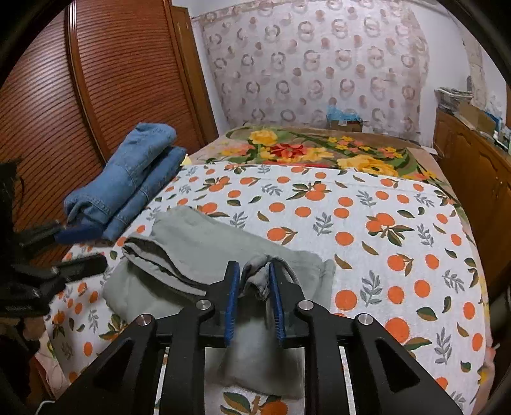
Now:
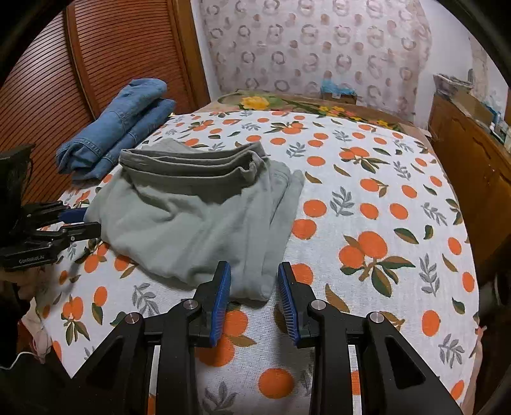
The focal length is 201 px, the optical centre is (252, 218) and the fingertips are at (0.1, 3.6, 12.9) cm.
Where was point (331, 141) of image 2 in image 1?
[357, 208]
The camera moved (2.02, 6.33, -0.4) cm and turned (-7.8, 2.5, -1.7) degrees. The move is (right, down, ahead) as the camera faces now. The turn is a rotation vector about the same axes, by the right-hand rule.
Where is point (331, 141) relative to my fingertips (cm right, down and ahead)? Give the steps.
Same point in image 1: (357, 208)
Lens distortion: too large to triangulate
Depth by eye ≈ 24.7 cm
Right of the camera ≈ 11.0 cm
Down from the camera ≈ -10.6 cm
Offset = (right, down, depth) - fingertips = (11.0, -10.6, 24.7) - (0.1, 3.6, 12.9) = (10.9, -14.2, 11.8) cm
Between the fingers? no
